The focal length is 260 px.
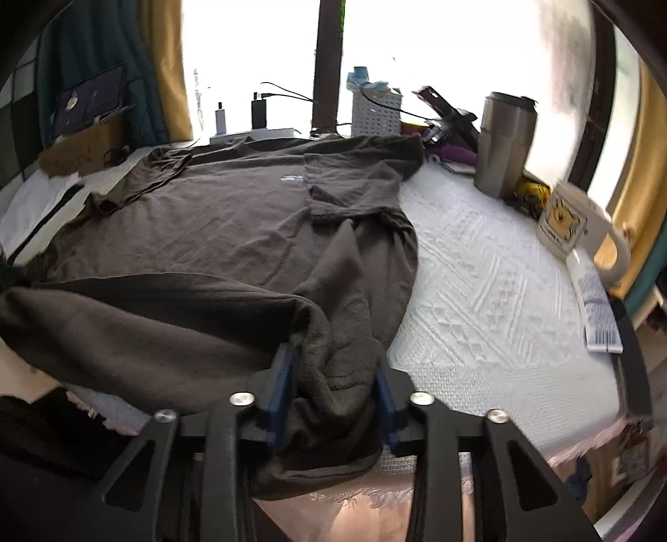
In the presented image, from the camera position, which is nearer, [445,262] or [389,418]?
[389,418]

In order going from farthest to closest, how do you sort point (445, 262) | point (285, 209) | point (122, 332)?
point (285, 209) > point (445, 262) > point (122, 332)

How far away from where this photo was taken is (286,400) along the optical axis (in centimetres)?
8.4

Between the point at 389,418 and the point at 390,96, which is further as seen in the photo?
the point at 390,96

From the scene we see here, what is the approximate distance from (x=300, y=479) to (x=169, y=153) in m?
0.53

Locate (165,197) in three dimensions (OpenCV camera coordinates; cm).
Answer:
(-21.1, -11.0, 26.4)

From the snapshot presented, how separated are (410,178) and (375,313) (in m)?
0.24

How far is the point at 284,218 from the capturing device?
0.22 m

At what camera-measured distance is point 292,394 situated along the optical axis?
0.10 m

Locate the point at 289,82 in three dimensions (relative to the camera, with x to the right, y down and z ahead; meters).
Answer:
(-0.100, -0.488, 0.477)

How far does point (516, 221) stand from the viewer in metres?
0.26

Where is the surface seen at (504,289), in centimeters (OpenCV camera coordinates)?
(13.8, 0.5, 17.2)

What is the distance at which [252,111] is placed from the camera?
0.42 m

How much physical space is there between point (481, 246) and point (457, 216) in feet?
0.17

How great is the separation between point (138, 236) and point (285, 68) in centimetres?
53.7

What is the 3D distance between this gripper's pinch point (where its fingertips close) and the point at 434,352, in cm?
5.8

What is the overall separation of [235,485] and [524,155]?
418 millimetres

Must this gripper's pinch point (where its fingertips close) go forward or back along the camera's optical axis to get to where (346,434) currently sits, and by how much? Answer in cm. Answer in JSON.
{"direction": "back", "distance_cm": 3.7}

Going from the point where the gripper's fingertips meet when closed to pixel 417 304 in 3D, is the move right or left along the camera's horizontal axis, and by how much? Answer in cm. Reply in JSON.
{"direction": "right", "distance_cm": 5.5}

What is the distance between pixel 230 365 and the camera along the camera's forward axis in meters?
0.12

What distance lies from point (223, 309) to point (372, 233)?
0.13 metres

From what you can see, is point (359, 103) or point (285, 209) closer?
point (285, 209)

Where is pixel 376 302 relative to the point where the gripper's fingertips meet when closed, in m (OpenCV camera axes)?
(0.026, -0.025, 0.020)

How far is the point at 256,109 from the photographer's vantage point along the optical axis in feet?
1.37

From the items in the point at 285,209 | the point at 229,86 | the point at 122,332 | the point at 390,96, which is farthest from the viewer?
the point at 229,86

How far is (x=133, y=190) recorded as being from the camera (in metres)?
0.27

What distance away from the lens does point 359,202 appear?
22.7 centimetres
